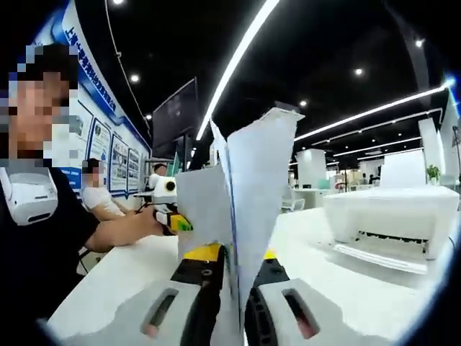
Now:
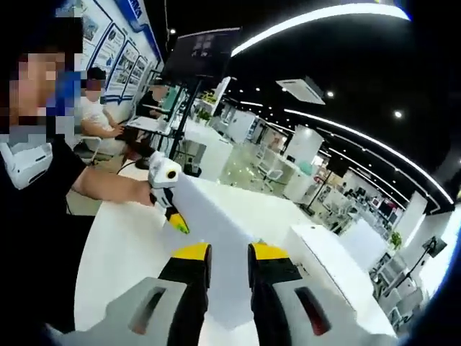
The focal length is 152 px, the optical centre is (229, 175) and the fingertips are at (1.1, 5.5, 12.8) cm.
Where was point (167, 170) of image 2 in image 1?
[164, 181]
